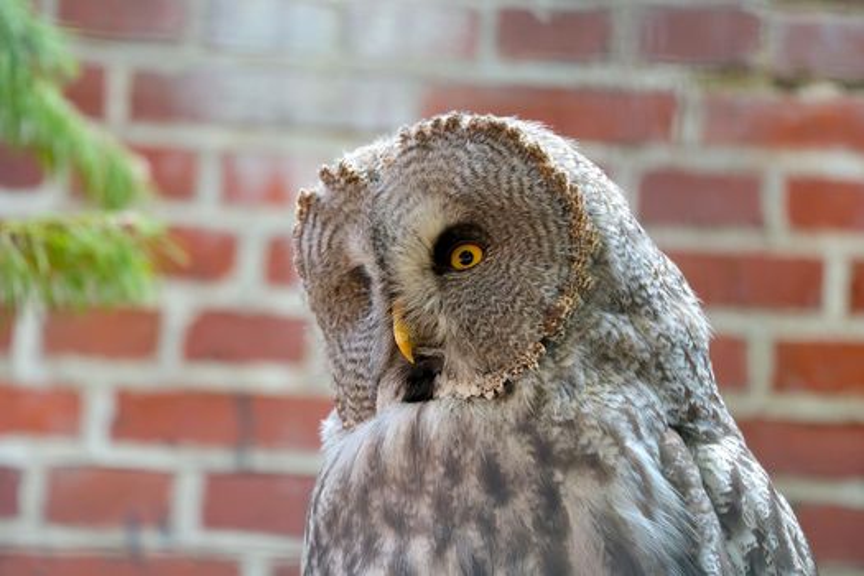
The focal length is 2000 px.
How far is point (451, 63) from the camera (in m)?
1.77
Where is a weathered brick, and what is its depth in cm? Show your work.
Pixel: (274, 99)
Endpoints: (132, 92), (415, 102)
Apparent span = sqrt((415 - 132)**2 + (102 - 92)**2) = 283 px
True span ~ 25.0 cm
Depth = focal length * true span / apparent span = 2000 * 25.0 / 283 = 176.7 cm
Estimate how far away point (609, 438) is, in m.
1.26
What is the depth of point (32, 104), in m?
1.35
